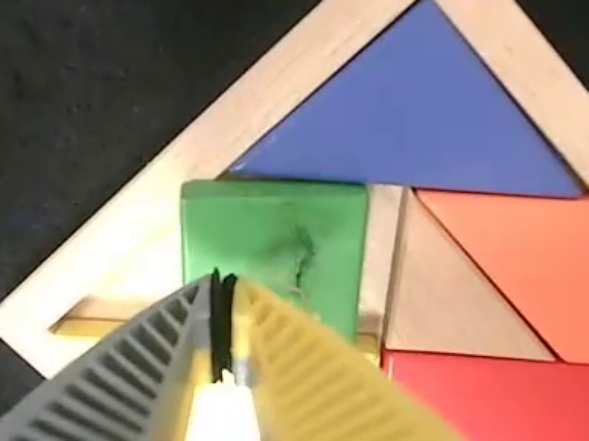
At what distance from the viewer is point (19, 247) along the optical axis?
0.144 m

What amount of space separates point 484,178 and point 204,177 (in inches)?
2.16

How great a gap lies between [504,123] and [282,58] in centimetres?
4.4

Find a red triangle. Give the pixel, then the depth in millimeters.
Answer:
(531, 414), 156 millimeters

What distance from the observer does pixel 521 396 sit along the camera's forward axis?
15.5 centimetres

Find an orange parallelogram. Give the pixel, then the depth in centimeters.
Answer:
(569, 277), 14.4 centimeters

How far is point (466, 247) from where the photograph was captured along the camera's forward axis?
14.2cm

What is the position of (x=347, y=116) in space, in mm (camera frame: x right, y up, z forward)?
(10, 20, 132)

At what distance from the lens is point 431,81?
5.10 inches

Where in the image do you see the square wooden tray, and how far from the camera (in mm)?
(133, 244), 142 mm

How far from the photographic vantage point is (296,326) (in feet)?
0.374

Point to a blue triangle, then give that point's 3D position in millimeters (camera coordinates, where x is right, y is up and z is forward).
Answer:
[417,116], at (23, 20, 132)

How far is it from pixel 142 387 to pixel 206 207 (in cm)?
4.6

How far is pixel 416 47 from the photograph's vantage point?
12.7 centimetres

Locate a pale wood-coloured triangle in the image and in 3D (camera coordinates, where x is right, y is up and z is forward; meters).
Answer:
[448, 300], at (0.032, -0.017, 0.147)

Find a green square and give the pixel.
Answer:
(276, 248)

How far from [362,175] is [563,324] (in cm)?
5.3

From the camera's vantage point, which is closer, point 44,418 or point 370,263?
point 44,418

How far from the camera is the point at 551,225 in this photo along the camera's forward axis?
140mm

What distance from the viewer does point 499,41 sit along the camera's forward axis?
0.126 metres

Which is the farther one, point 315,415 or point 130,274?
point 130,274

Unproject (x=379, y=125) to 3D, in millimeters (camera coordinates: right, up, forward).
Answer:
(16, 18, 133)

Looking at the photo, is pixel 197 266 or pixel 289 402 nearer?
pixel 289 402
